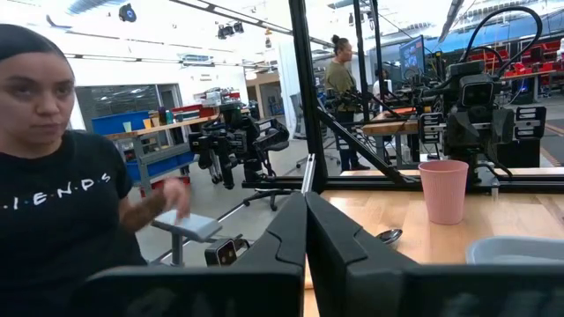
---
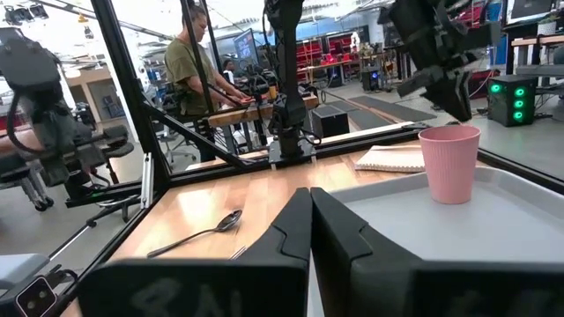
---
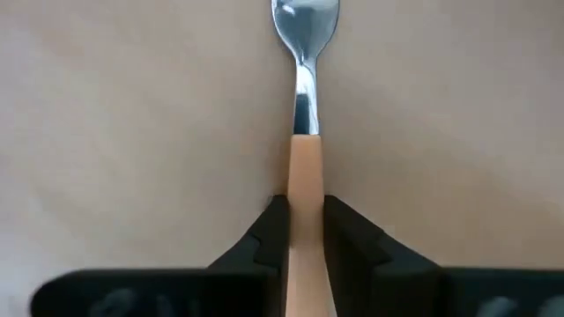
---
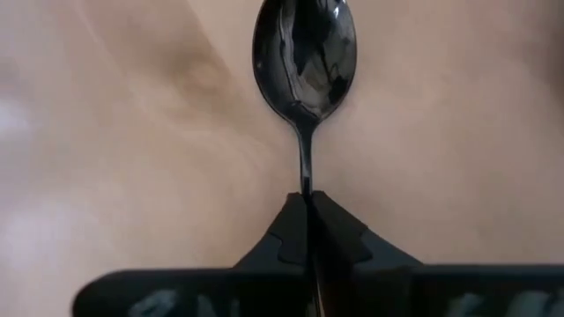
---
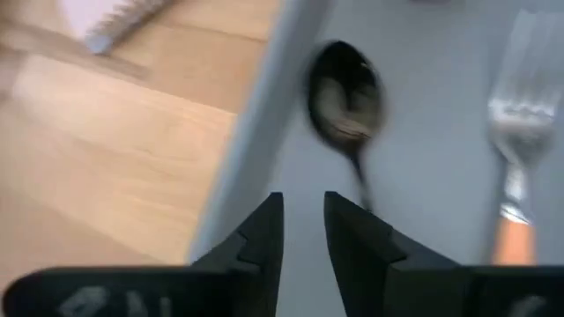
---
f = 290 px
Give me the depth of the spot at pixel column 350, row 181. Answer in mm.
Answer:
The camera is 145 millimetres from the spot at pixel column 350, row 181.
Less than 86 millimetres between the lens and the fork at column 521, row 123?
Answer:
No.
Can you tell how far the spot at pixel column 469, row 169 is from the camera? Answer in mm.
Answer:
Roughly 133 millimetres from the viewpoint.
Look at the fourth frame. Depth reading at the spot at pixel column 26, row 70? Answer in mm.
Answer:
Depth: 148 millimetres.
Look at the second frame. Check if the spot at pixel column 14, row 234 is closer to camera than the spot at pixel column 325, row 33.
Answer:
Yes.
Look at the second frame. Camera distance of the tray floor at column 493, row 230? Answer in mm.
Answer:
363 millimetres from the camera.
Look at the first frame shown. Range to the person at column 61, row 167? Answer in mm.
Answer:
Depth: 544 millimetres.
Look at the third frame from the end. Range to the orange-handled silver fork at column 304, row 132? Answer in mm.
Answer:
99 millimetres, roughly.
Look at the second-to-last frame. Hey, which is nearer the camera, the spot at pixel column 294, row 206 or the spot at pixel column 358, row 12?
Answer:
The spot at pixel column 294, row 206 is the nearer one.
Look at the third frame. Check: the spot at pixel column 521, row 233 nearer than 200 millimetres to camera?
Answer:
Yes.
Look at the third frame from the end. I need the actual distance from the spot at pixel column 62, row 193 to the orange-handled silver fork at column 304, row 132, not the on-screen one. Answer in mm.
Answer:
Just about 95 millimetres.
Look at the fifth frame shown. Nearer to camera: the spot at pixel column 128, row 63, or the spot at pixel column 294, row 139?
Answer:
The spot at pixel column 294, row 139, I think.
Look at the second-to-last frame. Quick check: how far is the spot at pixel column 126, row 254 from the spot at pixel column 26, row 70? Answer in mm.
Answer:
roughly 113 millimetres
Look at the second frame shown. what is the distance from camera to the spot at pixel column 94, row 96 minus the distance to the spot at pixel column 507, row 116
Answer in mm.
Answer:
by 1394 millimetres
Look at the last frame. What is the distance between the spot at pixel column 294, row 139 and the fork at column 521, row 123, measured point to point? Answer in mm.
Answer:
Roughly 108 millimetres in a straight line.
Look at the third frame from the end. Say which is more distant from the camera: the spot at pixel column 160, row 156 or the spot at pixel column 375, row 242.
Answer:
The spot at pixel column 160, row 156 is more distant.
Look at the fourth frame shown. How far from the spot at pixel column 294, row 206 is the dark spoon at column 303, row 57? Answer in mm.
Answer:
roughly 56 millimetres
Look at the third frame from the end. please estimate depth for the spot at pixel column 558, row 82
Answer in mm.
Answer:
103 millimetres or so.
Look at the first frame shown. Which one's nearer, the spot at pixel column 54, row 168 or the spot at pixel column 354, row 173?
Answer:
Closer: the spot at pixel column 54, row 168
